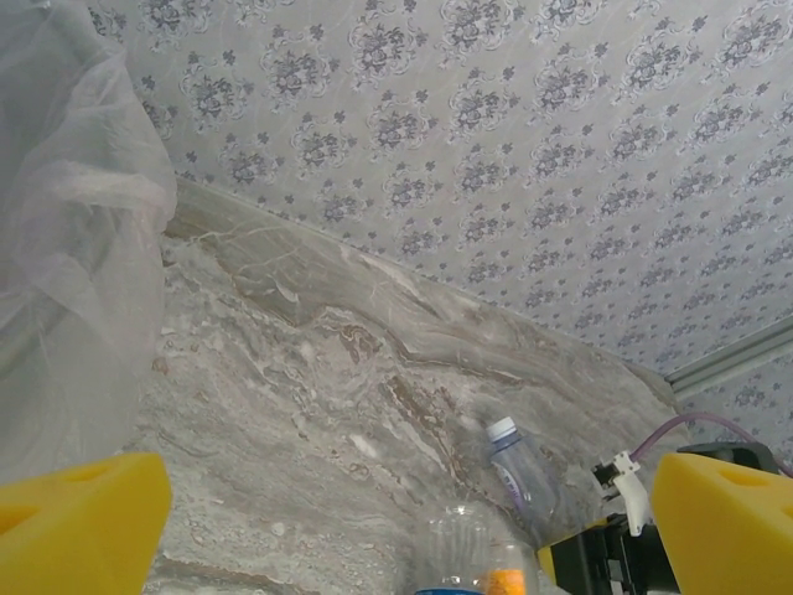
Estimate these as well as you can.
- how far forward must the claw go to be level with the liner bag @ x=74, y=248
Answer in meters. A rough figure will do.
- 0.05 m
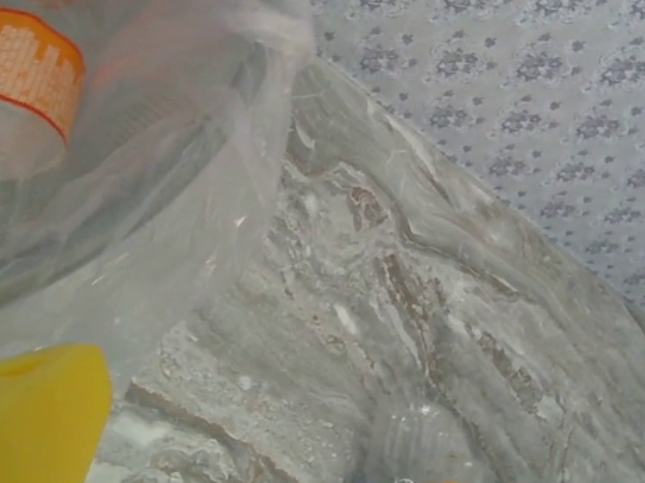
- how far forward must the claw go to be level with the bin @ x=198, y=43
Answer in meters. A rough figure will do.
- 0.09 m
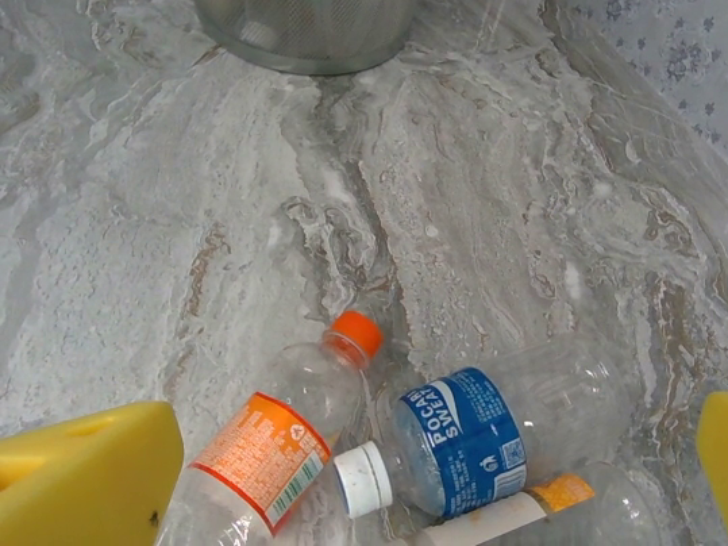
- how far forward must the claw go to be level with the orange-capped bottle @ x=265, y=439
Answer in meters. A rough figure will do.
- 0.10 m
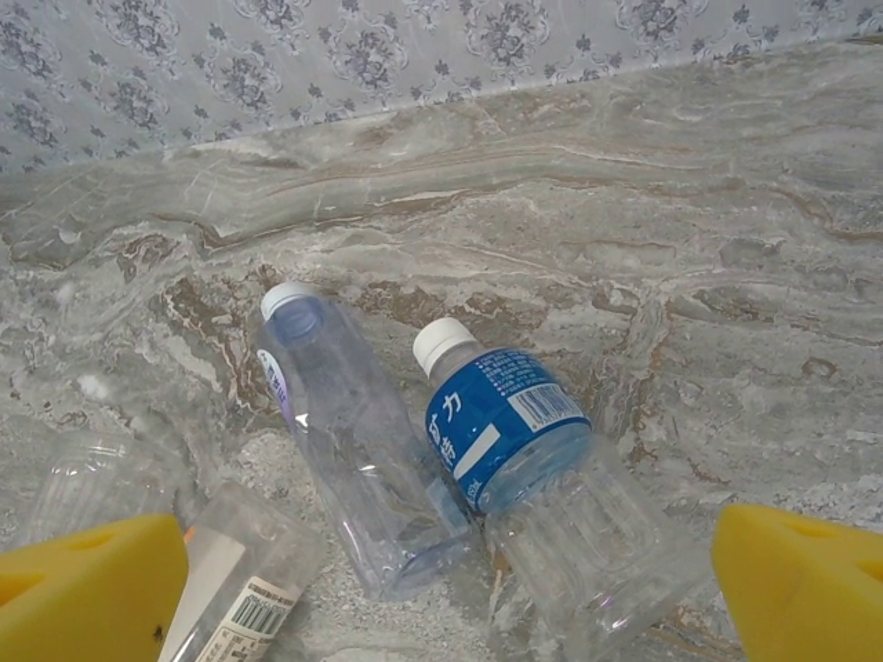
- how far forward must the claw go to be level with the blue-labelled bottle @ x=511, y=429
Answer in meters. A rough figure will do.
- 0.11 m
